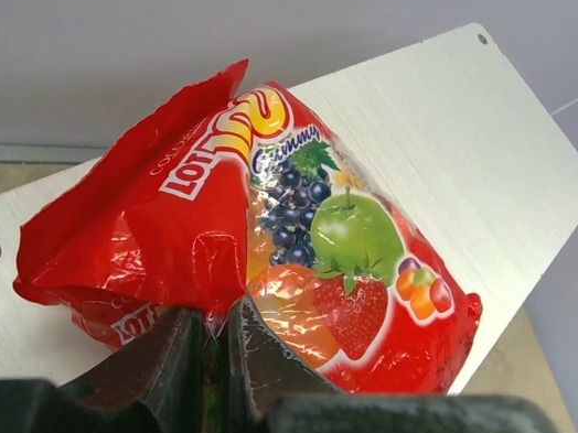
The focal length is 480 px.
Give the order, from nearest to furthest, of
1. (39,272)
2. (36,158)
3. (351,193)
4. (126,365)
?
(126,365) < (39,272) < (351,193) < (36,158)

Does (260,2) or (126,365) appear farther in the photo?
(260,2)

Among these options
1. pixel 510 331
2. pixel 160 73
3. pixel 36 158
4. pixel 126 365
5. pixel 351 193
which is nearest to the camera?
pixel 126 365

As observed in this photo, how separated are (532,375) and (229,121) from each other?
888 millimetres

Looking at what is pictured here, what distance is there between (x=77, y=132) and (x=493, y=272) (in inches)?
18.96

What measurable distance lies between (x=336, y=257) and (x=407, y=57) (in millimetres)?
271

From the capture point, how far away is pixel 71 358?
0.166 m

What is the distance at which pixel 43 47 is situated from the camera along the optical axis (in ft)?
1.405

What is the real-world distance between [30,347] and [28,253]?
52mm

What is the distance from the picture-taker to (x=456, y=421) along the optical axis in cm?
3.3

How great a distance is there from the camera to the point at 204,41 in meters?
0.485

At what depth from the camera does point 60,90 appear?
487 millimetres

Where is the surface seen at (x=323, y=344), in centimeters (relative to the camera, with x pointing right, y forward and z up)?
(1.0, 15.1, -4.0)

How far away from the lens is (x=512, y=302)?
0.323 m

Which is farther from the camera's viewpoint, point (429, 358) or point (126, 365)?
point (429, 358)

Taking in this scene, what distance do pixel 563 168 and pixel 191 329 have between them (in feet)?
1.423

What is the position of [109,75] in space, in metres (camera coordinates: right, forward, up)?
(-0.192, 0.489, 0.151)

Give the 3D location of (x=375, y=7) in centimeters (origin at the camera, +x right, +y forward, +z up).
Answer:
(9.1, 51.6, 22.4)

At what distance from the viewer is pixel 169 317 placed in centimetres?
10.9

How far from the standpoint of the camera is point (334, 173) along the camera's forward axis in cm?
17.7

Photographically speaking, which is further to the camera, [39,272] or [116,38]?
[116,38]

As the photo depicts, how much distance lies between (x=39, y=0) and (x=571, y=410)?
3.390 feet

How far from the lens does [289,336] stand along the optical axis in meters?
0.146
